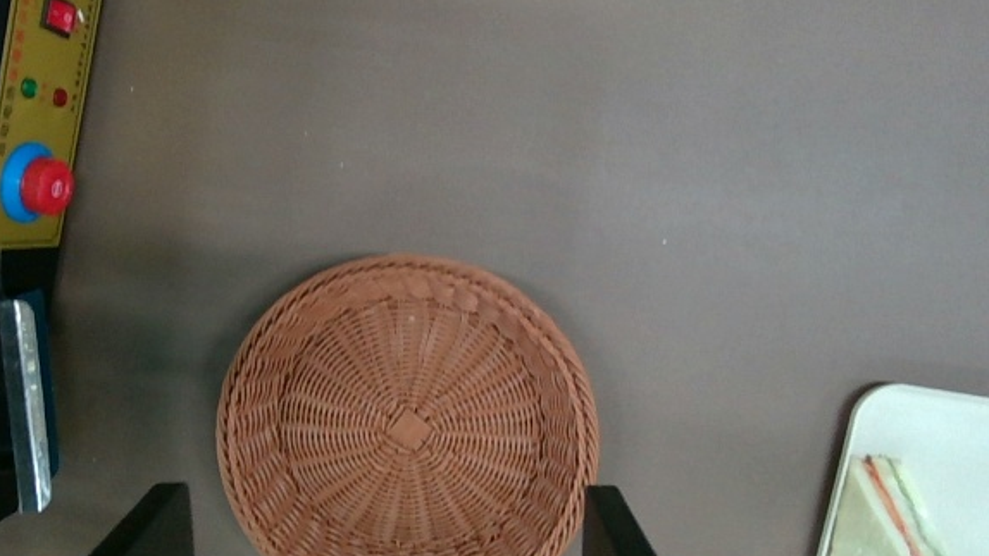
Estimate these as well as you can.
Is the basket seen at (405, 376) inside 21 inches of the manipulator's finger tips? Write 1 for yes and 0 for no.
1
